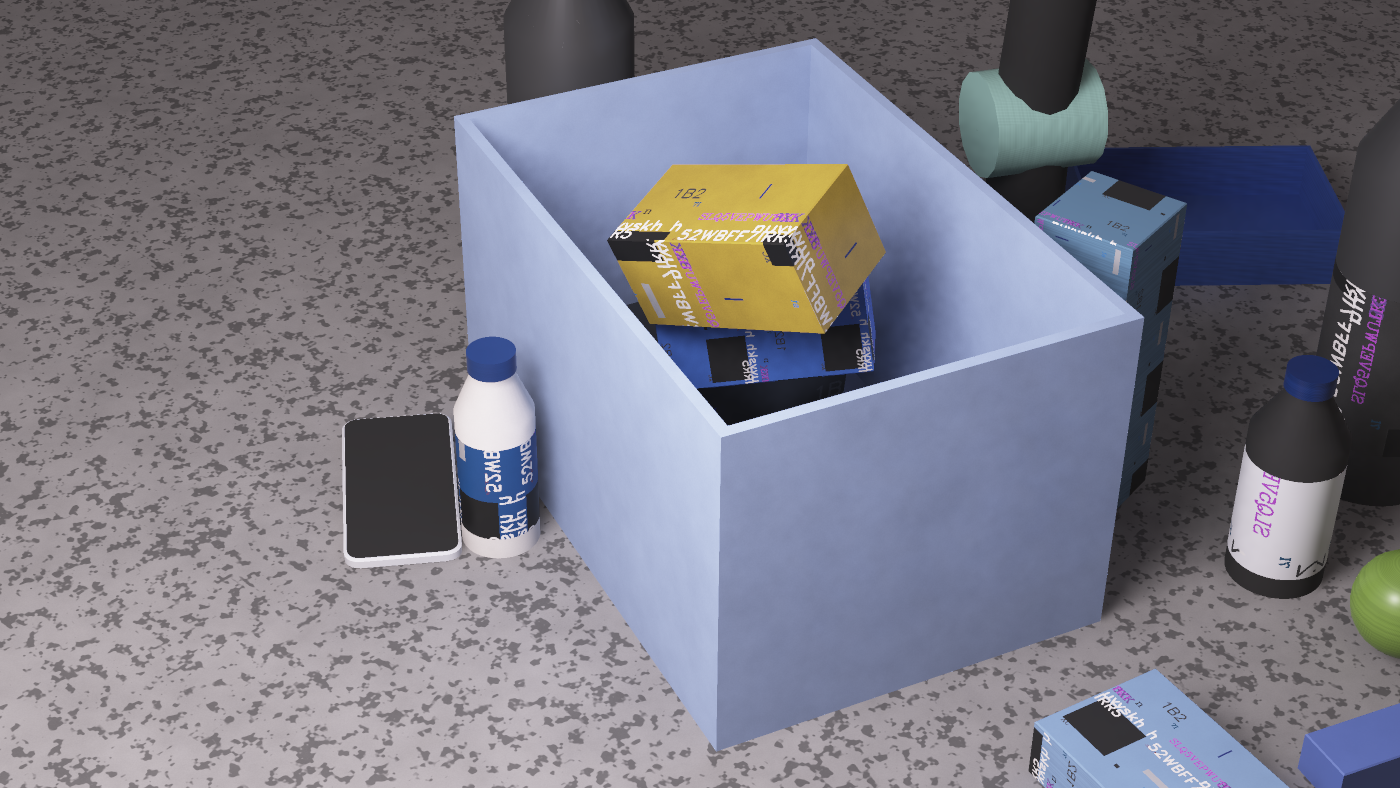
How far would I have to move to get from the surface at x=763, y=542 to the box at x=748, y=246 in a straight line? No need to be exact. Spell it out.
eighteen centimetres
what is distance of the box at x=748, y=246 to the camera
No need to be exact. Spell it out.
one hundred twenty-six centimetres
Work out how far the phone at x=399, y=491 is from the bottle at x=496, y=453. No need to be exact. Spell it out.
twelve centimetres
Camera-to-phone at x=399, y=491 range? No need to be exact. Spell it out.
one hundred forty-five centimetres
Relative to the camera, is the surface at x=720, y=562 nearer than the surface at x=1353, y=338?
yes
